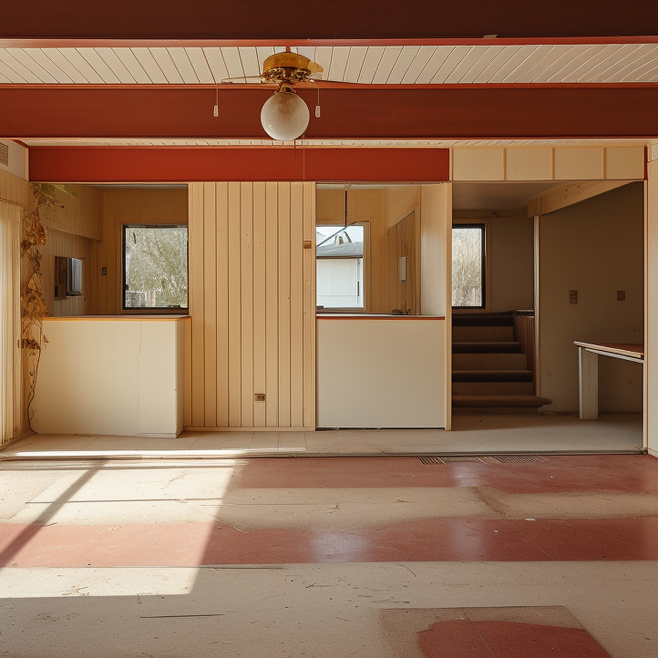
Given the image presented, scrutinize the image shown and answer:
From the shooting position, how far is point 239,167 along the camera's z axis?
21.9ft

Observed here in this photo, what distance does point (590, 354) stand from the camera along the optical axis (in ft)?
25.9

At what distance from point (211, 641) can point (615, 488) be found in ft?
11.3

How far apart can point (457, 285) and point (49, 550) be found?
7.24m

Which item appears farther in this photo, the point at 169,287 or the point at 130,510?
the point at 169,287

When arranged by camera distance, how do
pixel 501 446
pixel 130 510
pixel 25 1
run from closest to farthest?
pixel 25 1
pixel 130 510
pixel 501 446

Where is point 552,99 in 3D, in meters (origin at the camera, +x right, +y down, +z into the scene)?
(1.65, -1.70, 4.98)

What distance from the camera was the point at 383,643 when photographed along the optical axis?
2748mm

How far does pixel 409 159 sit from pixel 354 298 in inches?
146

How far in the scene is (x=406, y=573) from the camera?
11.3ft

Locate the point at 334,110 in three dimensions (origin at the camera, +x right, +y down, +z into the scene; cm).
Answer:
(4, -163, 495)

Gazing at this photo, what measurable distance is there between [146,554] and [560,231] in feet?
21.6

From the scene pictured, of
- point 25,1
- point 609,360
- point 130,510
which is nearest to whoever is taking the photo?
point 25,1

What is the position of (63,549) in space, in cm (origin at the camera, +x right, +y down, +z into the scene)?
(-148, 122, 373)

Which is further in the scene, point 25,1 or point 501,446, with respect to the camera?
point 501,446

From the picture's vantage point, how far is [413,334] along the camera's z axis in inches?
271

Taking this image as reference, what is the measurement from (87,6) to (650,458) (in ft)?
18.4

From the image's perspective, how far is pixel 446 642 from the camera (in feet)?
9.10

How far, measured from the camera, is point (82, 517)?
426cm

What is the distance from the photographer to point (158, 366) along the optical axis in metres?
6.39

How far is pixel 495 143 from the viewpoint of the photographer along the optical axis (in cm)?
650

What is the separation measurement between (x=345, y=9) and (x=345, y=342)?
14.1 feet

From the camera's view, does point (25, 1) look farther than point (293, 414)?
No
